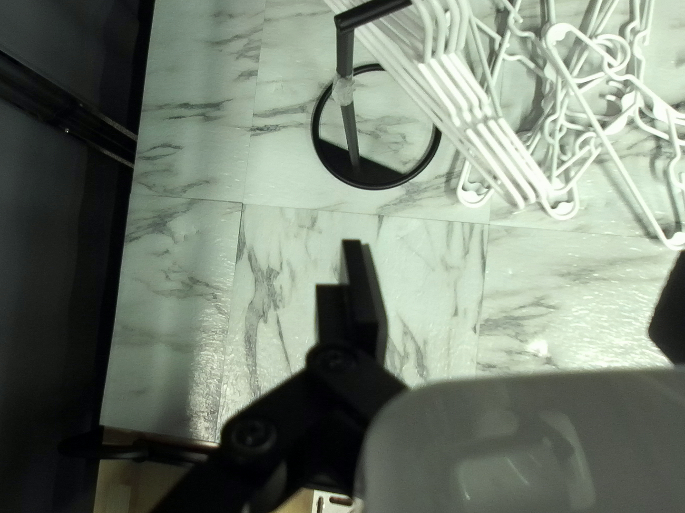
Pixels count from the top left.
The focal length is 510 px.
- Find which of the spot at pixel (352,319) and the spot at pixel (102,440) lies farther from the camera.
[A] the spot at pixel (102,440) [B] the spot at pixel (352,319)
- A
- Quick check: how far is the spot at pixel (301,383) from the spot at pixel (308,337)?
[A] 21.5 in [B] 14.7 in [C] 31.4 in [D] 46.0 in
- A
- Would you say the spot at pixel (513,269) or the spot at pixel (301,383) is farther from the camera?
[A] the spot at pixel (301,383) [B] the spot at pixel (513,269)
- B
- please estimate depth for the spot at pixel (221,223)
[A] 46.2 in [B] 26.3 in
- B
